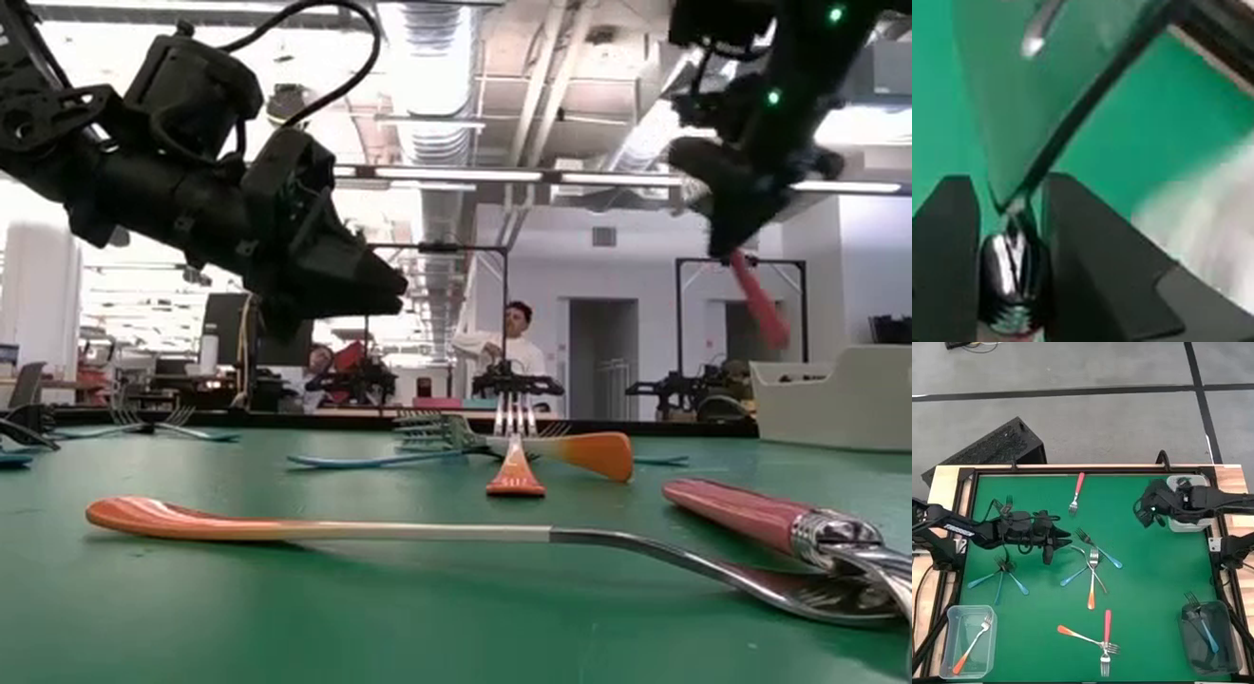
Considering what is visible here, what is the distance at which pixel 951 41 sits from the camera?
29.3cm

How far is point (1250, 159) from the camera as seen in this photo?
259 millimetres

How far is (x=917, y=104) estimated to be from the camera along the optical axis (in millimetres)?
280

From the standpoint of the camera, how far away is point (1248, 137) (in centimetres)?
34.6

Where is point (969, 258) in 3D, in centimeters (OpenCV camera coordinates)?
(-1.3, 0.9, 8.0)

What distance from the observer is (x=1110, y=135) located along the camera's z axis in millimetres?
315

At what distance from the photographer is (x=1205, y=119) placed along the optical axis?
0.338m

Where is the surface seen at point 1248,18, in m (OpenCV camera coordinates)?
(0.072, -0.069, 0.344)

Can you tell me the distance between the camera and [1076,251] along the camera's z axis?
83 millimetres

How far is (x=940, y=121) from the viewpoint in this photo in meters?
0.283

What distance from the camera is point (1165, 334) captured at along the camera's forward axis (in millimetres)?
68

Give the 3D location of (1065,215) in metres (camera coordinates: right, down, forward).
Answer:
(-0.003, 0.005, 0.093)
